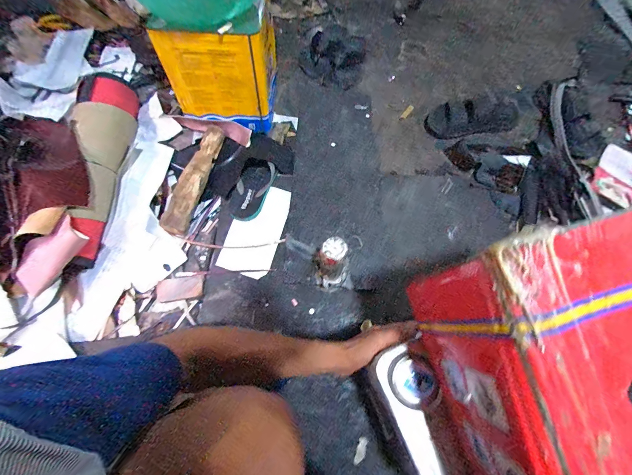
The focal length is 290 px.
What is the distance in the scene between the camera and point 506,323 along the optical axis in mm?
203

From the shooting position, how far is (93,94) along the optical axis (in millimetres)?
695

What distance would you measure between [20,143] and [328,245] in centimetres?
71.6

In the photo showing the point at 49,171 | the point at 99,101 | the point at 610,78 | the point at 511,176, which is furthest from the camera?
the point at 610,78

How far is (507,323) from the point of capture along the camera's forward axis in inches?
7.98

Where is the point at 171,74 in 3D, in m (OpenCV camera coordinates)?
(-0.331, -0.372, 0.652)

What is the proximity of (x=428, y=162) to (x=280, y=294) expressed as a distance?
21.56 inches

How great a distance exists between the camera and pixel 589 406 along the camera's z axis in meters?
0.185

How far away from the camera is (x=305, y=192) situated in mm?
732

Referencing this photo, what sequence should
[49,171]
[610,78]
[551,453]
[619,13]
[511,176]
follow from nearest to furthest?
[551,453] < [49,171] < [511,176] < [610,78] < [619,13]

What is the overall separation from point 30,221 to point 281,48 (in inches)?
34.29

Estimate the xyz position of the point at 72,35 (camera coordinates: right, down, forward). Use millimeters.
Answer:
(-745, -618, 873)

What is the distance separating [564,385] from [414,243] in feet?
1.731

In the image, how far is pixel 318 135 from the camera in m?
0.824

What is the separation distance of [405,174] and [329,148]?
0.225 m

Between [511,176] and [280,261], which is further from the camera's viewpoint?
[511,176]

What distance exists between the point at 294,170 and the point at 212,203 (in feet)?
0.754

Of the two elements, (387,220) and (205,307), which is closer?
(205,307)

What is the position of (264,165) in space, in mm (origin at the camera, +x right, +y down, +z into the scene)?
(-136, -189, 747)

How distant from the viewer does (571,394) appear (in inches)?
7.30

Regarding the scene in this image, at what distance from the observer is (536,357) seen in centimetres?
18.9

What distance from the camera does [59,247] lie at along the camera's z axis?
0.559 m

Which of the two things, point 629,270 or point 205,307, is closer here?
point 629,270
